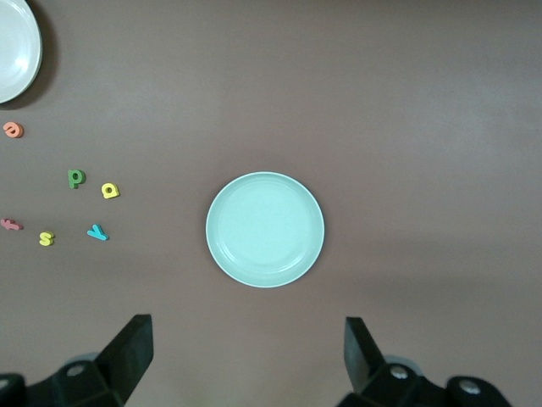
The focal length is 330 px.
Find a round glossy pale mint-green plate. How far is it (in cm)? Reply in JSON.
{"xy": [264, 218], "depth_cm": 56.6}
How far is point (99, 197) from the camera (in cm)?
57.4
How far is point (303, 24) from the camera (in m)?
0.520
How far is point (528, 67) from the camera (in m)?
0.520
